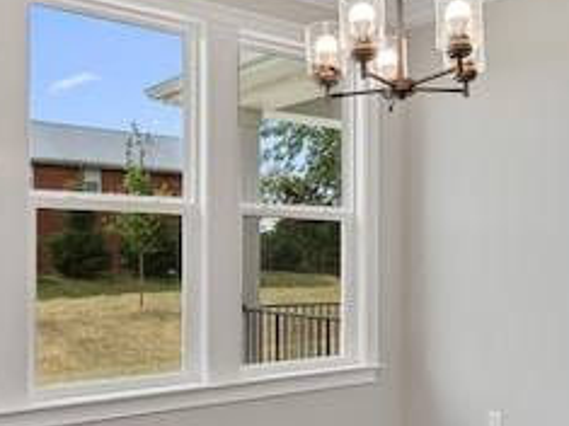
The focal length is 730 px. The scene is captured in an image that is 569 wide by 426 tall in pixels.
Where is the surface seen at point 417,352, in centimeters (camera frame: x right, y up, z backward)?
(81, -86, -447)

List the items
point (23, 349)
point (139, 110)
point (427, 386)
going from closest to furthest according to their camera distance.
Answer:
point (23, 349), point (139, 110), point (427, 386)

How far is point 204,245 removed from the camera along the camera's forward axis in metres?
3.73

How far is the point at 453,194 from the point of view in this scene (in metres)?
4.29

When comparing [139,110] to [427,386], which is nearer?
[139,110]

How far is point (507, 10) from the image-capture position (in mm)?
4094

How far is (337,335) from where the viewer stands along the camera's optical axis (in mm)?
4422

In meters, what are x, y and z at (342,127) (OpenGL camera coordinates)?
(0.35, 0.52, -4.52)

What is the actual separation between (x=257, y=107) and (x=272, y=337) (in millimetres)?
1306

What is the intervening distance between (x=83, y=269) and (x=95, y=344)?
1.19ft

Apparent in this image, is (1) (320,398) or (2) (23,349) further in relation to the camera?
(1) (320,398)

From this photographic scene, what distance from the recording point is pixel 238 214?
12.7 feet

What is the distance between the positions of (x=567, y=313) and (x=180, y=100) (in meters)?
2.24

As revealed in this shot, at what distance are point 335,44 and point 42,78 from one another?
5.10 ft

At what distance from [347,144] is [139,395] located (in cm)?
202

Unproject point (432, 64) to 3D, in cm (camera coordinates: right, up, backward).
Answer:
(89, 90, -456)

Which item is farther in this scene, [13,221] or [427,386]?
[427,386]

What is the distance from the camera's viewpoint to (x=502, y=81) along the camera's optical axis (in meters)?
4.08

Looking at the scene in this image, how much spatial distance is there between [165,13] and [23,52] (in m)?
0.78

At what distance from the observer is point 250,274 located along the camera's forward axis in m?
4.01

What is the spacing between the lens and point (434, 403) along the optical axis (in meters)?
4.36

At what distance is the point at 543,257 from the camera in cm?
383

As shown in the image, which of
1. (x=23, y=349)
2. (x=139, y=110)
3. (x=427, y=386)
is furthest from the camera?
(x=427, y=386)
